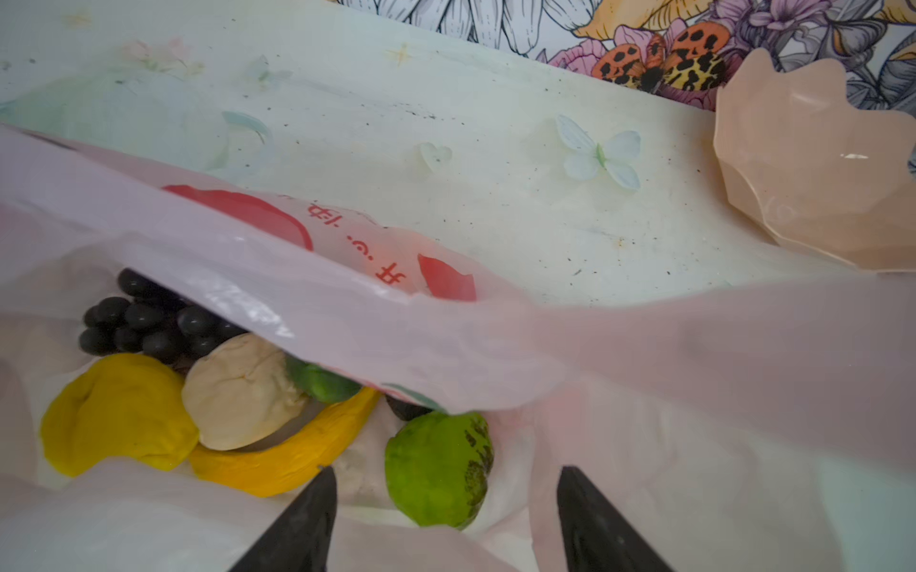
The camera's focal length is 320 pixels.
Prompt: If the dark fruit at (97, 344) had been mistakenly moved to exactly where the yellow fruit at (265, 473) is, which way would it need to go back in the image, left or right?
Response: left

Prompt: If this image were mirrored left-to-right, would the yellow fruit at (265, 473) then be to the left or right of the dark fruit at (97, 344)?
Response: left

